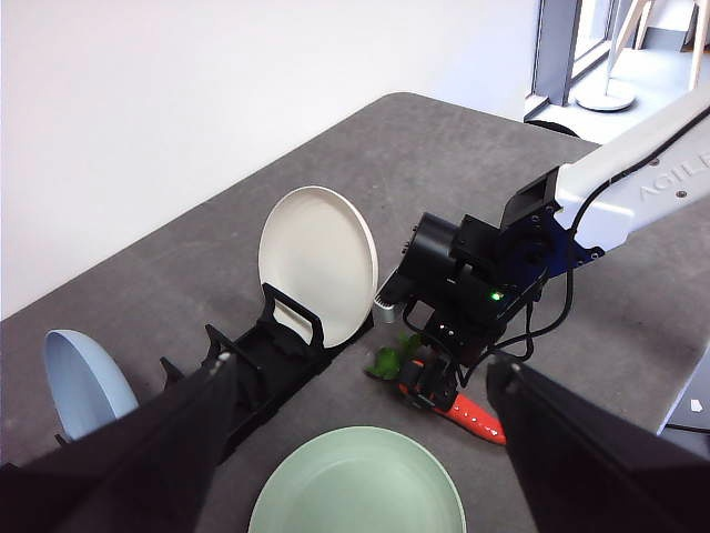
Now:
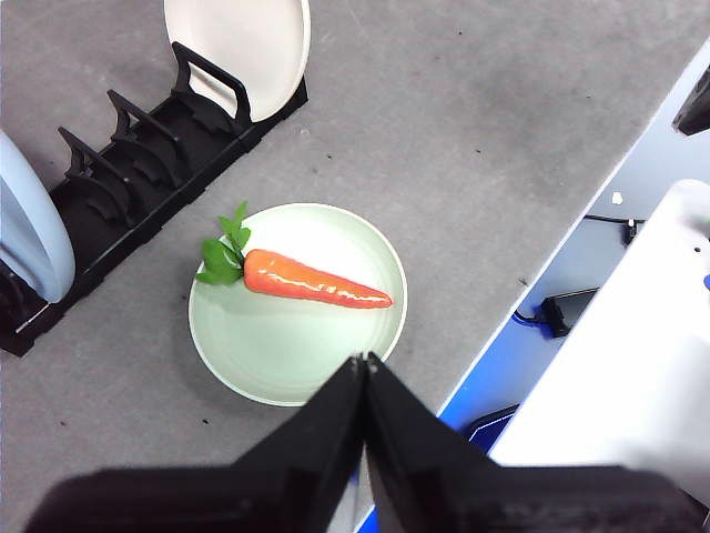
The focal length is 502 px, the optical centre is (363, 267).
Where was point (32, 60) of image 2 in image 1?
[145, 293]
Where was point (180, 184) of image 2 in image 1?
[256, 407]
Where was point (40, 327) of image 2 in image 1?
out of view
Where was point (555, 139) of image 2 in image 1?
[612, 364]
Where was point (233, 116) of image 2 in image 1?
[308, 343]
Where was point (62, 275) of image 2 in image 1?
hidden
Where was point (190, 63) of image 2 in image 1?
[275, 299]
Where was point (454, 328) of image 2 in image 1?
out of view
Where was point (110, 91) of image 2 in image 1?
[207, 325]
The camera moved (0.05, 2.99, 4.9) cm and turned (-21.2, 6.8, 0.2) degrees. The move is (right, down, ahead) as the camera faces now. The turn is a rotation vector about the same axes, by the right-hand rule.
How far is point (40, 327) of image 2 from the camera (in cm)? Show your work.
In image 1: out of view, so can't triangulate
Depth by eye ≈ 47.0 cm
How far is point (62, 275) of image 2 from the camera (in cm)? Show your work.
In image 1: hidden, so can't triangulate
Depth by eye ≈ 40.0 cm
